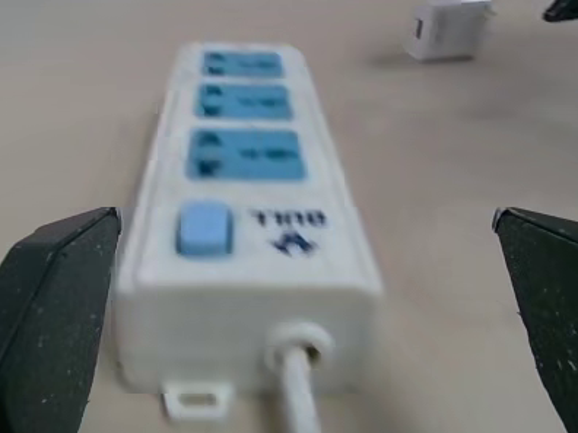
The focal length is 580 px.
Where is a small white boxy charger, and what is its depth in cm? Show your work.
Location: (450, 24)
Opposite edges: (412, 26), (485, 26)
Size in the image = 485 - 412 = 73 px
True size ≈ 4.3 cm
Depth = focal length * true size / size in the image = 580 * 4.3 / 73 = 34.2 cm
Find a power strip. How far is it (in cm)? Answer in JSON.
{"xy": [248, 263], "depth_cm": 12.4}
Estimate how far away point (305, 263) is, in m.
0.125
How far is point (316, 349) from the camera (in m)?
0.128
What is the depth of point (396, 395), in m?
0.137
